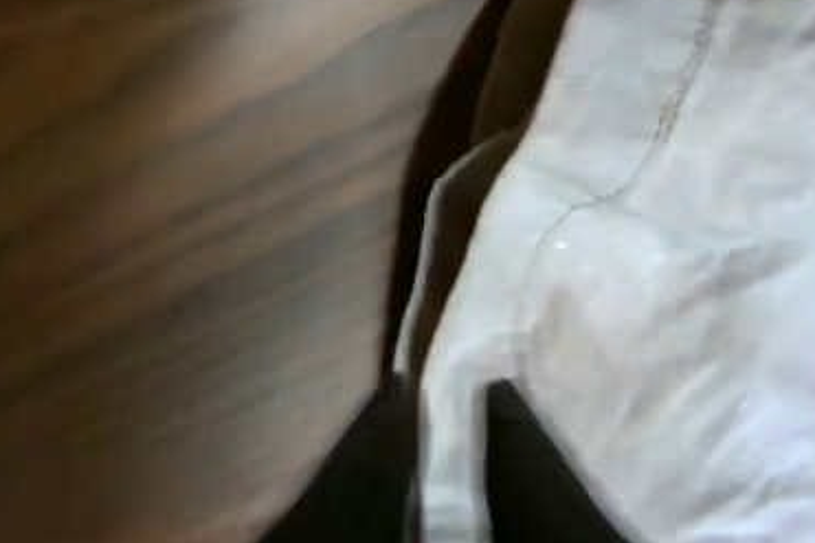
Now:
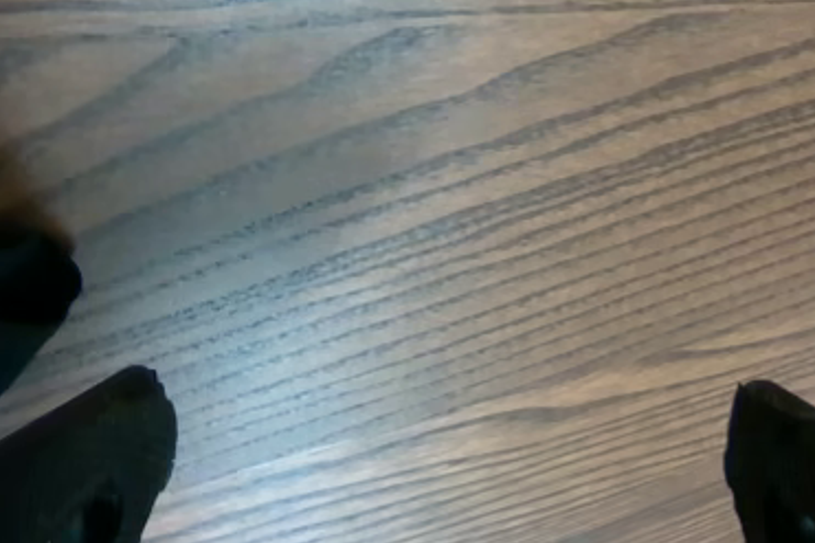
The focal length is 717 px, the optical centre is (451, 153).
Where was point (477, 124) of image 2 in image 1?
[336, 109]
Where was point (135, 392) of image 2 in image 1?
on the gripper
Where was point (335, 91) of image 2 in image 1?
[145, 100]
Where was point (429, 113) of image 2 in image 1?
[271, 106]
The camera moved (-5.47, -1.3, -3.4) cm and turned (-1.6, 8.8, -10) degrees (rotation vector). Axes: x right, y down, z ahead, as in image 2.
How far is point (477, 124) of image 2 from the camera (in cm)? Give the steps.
In image 1: (336, 109)
Lens distortion: small
Without the rotation = (336, 109) rotated by (1.6, -8.8, 10) degrees = (231, 57)
Parallax in x = 231 - 477 = -246 px
Pixels from centre = 231 - 451 = -220 px
Depth = (focal length × move right - pixels from centre × move ahead) / parallax = (717 × (-5.47) - (-220) × (-3.4)) / (-246) = (-3921.99 - 748) / (-246) = -4669.99 / (-246) = 19.0 cm
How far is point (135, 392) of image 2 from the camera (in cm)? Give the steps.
In image 1: it moves with the camera, so can't triangulate
Depth ≈ 8.6 cm
